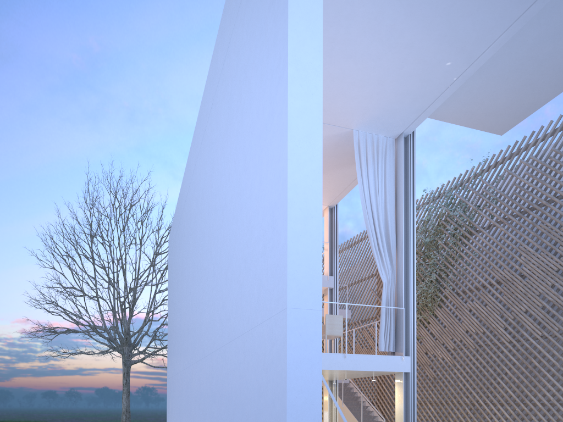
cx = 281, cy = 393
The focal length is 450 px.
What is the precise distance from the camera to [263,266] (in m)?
2.68

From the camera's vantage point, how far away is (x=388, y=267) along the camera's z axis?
187 inches

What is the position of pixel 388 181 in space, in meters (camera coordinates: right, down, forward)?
(1.14, -2.24, 4.79)

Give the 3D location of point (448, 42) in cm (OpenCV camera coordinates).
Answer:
(131, -274, 354)

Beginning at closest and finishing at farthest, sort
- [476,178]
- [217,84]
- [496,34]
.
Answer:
1. [496,34]
2. [217,84]
3. [476,178]

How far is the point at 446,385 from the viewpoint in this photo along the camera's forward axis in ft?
21.6

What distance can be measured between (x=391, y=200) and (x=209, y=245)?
78.2 inches

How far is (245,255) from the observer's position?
3.10 meters

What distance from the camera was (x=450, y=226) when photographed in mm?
6493

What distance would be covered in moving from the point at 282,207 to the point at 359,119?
114 inches

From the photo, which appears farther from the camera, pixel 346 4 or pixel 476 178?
pixel 476 178

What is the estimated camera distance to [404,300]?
15.6 feet

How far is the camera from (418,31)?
3.44 meters

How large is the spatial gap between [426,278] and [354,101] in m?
3.13

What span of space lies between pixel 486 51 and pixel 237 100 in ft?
6.79

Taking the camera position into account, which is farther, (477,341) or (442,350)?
(442,350)

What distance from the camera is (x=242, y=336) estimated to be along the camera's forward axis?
3152 millimetres

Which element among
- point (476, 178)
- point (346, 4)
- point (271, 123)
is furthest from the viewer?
point (476, 178)

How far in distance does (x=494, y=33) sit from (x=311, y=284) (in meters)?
2.88

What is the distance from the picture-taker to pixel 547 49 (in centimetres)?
389

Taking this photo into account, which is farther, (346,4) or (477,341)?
(477,341)

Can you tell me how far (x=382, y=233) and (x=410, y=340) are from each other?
1.16 meters

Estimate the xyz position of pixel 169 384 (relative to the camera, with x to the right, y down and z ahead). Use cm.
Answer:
(-219, -15, 887)
